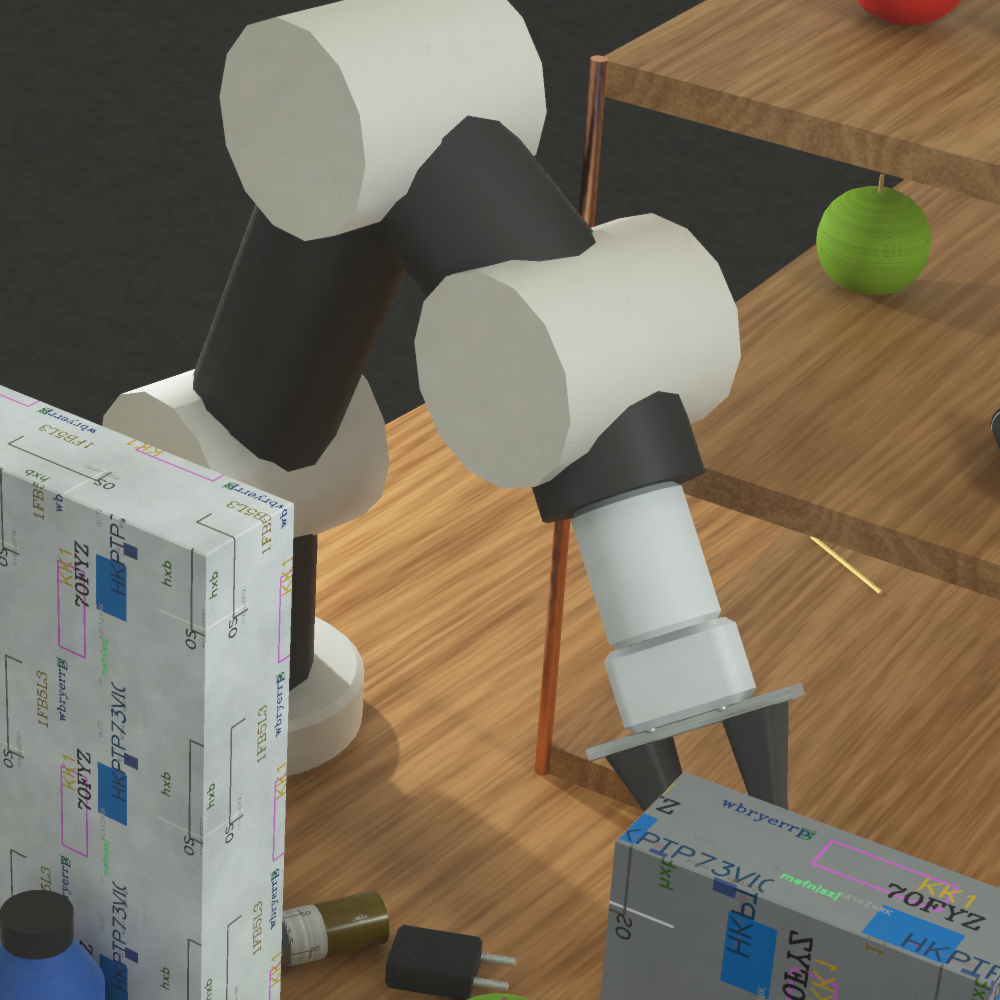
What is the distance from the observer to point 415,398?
376.5 cm

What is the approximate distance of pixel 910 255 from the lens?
1551 mm

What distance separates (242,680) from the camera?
1.152m

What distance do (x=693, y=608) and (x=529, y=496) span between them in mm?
514

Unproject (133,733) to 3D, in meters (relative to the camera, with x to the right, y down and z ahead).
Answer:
(-0.146, 0.093, 1.166)

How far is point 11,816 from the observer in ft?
4.042

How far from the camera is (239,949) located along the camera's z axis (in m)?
1.218

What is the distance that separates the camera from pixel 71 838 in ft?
3.983

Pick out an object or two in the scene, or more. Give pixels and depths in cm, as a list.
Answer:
- plug (440, 963): 135.5 cm
- battery (333, 928): 136.7 cm

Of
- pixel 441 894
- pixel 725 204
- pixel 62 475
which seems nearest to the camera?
pixel 62 475

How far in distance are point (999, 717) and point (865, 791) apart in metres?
0.111

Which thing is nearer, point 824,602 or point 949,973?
point 949,973

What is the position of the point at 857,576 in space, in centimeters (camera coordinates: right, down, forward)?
(20.7, 4.4, 168.9)

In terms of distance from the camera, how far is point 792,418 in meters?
1.447

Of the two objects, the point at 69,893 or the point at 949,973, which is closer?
the point at 949,973

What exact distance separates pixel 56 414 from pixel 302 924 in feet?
0.988

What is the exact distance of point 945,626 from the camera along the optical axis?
1.648 m

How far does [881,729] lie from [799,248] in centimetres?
276.1
